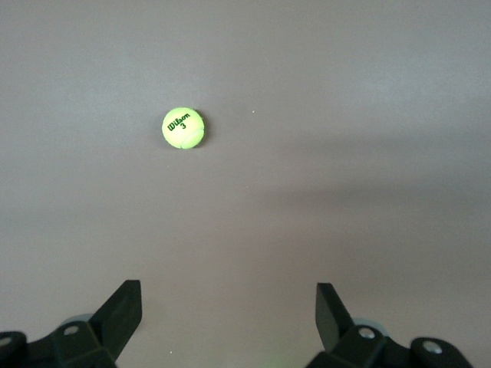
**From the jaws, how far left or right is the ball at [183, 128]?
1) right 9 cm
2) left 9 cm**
2

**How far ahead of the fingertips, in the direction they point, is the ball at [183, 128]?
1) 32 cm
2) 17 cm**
1

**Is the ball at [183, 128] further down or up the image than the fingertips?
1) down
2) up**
2

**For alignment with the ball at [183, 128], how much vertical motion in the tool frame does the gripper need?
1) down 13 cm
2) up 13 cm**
2

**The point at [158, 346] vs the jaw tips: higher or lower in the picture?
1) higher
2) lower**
2

